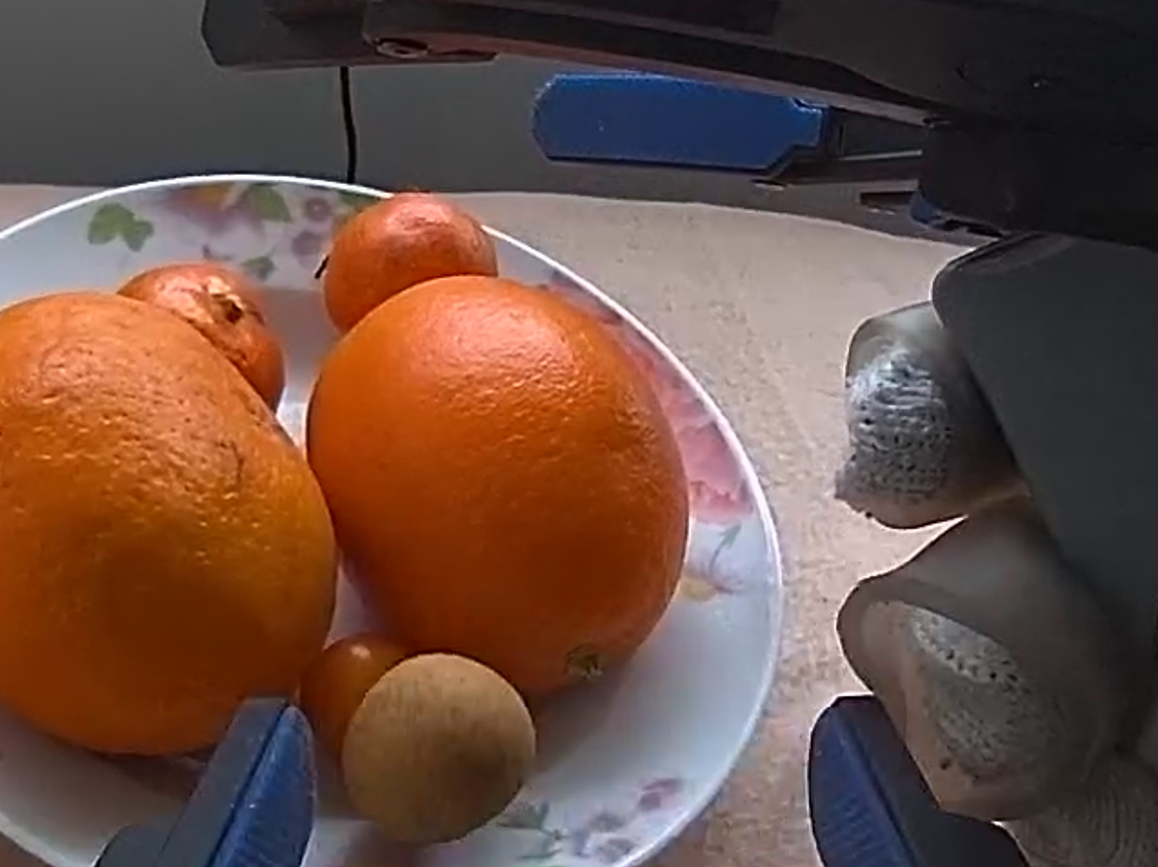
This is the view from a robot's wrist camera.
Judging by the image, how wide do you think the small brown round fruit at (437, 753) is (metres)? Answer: 0.025 m
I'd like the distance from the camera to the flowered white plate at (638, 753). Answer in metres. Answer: 0.185 m
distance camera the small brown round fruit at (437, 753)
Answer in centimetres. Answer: 15.3 cm
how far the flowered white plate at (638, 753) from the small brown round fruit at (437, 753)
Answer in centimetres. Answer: 4.5 cm
